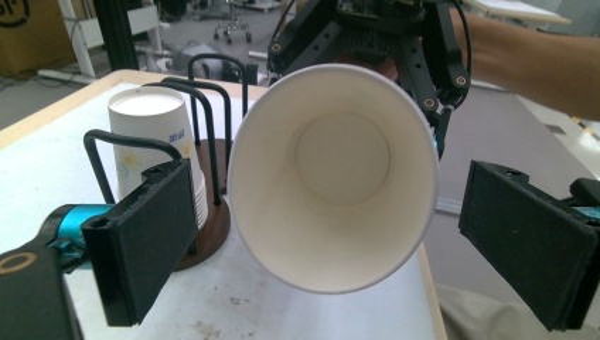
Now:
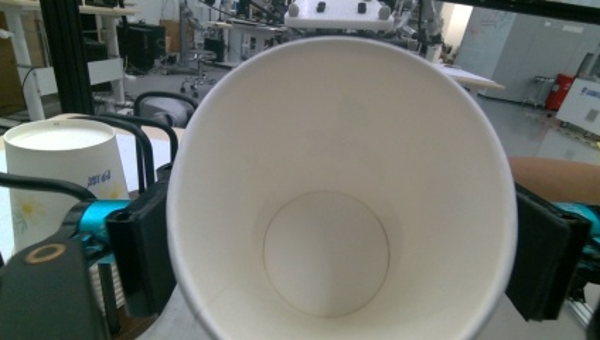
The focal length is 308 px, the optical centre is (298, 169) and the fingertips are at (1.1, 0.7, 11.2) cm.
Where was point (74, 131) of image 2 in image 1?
[153, 97]
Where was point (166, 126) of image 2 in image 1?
[218, 88]
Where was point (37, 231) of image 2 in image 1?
[136, 176]
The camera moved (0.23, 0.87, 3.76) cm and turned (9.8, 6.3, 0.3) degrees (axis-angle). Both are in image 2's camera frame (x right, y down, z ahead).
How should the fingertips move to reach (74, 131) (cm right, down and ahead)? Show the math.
Match in image 1: (153, 97)
Lens distortion: small
With the camera's turn undone = (153, 97) rotated by (-9.8, -6.3, -0.3) degrees = (113, 149)
Disparity in x = 113 - 74 = 39 px
Pixels from centre = 113 - 298 = -185 px
Depth = (focal length * move right - pixels from centre * move ahead) / disparity = (308 * 0.23 - (-185) * 3.76) / 39 = (70.84 - (-695.6)) / 39 = 766.44 / 39 = 19.7 cm
Right of the camera: about -14.5 cm
Down from the camera: about -2.5 cm
From the fingertips = (right, down, depth) - fingertips = (-14.5, -2.5, 19.7) - (1.1, 0.7, 11.2) = (-15.6, -3.2, 8.5) cm
Between the fingers? no
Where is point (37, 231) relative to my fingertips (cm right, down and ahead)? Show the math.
Match in image 1: (136, 176)
Lens distortion: small
With the camera's turn undone = (136, 176) rotated by (-9.8, -6.3, -0.3) degrees = (86, 233)
Disparity in x = 86 - 37 = 49 px
Pixels from centre = 86 - 298 = -212 px
Depth = (focal length * move right - pixels from centre * move ahead) / disparity = (308 * 0.23 - (-212) * 3.76) / 49 = (70.84 - (-797.12)) / 49 = 867.96 / 49 = 17.7 cm
Right of the camera: about -15.2 cm
Down from the camera: about 3.6 cm
From the fingertips = (right, down, depth) - fingertips = (-15.2, 3.6, 17.7) - (1.1, 0.7, 11.2) = (-16.3, 2.9, 6.5) cm
Between the fingers? no
